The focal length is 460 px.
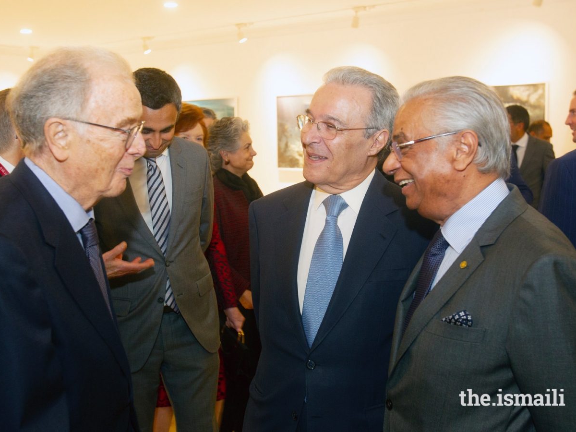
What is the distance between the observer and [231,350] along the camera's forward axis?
3408mm

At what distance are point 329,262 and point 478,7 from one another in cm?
605

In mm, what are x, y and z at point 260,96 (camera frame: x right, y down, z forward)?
(-485, -2093, 8134)

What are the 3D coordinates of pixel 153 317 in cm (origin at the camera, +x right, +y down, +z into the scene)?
(-67, 51, 231)

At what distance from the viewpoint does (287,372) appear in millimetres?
1735

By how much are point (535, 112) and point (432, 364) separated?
6057mm

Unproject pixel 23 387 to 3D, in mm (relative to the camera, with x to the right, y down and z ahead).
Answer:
(-616, 400, 1073)

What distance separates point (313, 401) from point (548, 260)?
95 centimetres

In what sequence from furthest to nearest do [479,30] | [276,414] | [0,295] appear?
[479,30]
[276,414]
[0,295]

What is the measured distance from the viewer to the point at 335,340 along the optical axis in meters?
1.67

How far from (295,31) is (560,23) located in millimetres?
3819

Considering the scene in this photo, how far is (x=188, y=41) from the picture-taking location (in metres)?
8.61

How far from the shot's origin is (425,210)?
1.53 meters

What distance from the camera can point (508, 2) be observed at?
20.5 feet

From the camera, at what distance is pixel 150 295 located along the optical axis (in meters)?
2.31

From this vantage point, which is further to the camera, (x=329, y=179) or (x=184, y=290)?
(x=184, y=290)

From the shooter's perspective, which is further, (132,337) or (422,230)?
(132,337)

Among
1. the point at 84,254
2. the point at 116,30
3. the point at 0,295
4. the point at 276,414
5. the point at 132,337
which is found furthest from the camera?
the point at 116,30

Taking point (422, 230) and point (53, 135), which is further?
point (422, 230)

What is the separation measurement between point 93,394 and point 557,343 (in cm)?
122

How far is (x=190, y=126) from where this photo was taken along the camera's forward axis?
3.90m

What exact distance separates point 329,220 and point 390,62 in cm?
580

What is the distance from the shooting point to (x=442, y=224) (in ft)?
5.08
